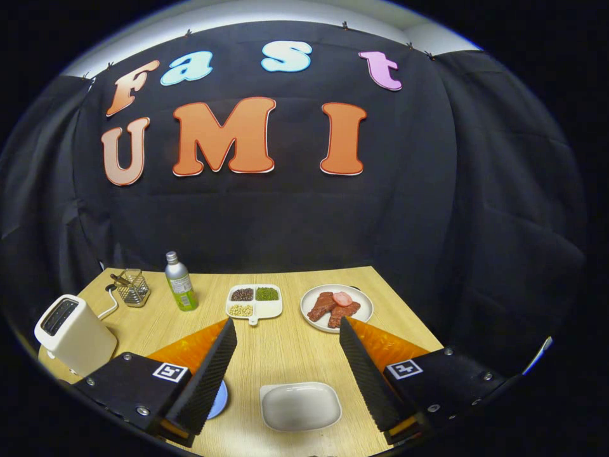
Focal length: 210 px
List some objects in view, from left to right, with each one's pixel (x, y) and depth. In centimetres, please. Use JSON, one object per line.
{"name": "metal wire basket", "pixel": [135, 294], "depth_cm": 48.3}
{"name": "green and silver bottle", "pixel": [179, 281], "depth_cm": 46.9}
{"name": "orange letter sign", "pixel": [246, 125], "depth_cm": 58.2}
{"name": "white divided tray", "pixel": [269, 309], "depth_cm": 53.6}
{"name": "white round plate", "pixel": [308, 300], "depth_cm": 57.0}
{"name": "brown meat piece", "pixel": [325, 303], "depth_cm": 54.3}
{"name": "brown meat piece", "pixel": [334, 321], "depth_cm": 47.8}
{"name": "orange letter sign", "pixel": [341, 158], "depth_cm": 65.1}
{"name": "pink round slice", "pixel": [342, 299], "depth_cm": 53.7}

